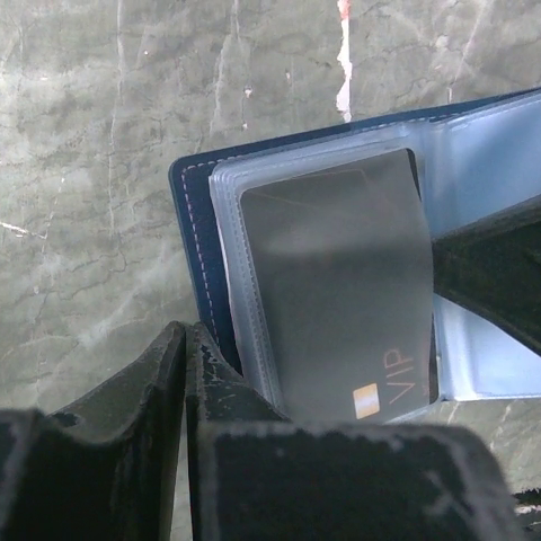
The card holder at pixel (334, 207), left or right of the fingertips, and how much? Use cm.
Answer:
Right by 4.3cm.
Tell me the along-axis distance from the gripper's tips to the card holder at pixel (334, 207). Use cm.
Answer:
Roughly 2.4cm.
